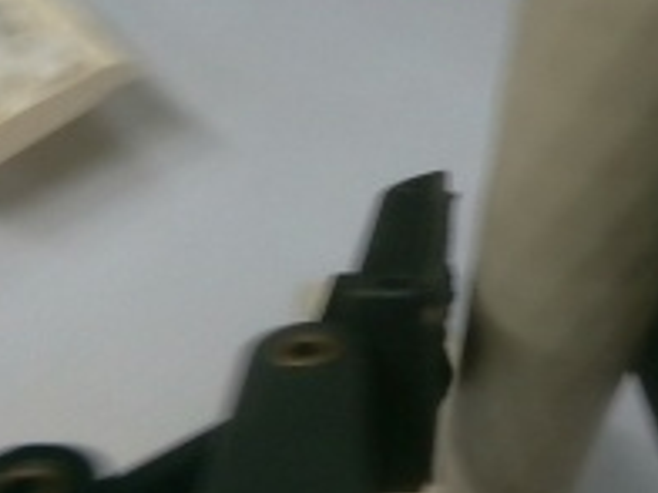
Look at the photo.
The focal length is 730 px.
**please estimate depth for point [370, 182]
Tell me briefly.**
The camera is separated from point [370, 182] by 12.6 inches.

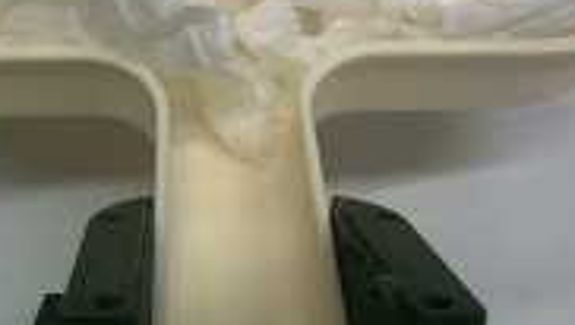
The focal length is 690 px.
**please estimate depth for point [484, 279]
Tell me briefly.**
The camera is separated from point [484, 279] by 6.2 inches.

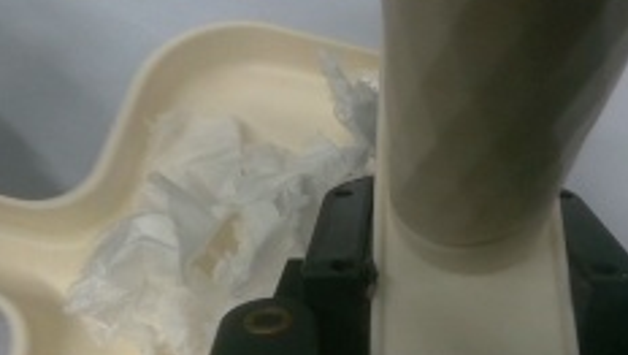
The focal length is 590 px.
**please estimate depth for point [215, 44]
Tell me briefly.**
The camera is separated from point [215, 44] by 7.5 inches.

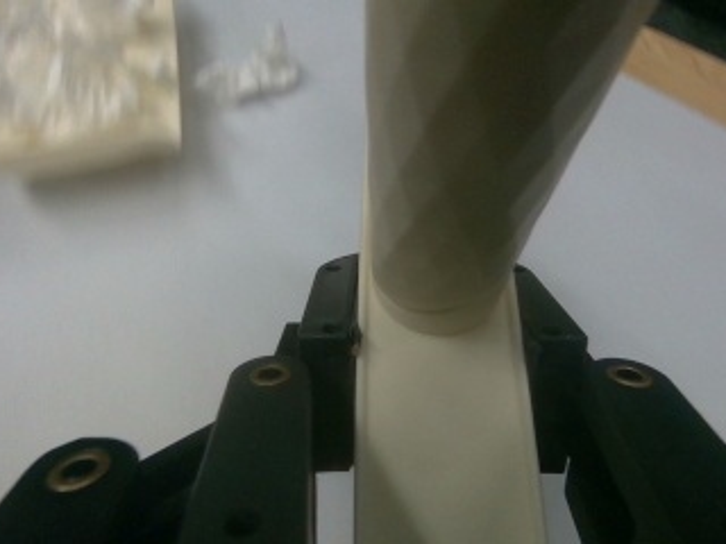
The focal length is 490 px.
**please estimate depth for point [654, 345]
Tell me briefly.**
The camera is separated from point [654, 345] by 8.0 inches.

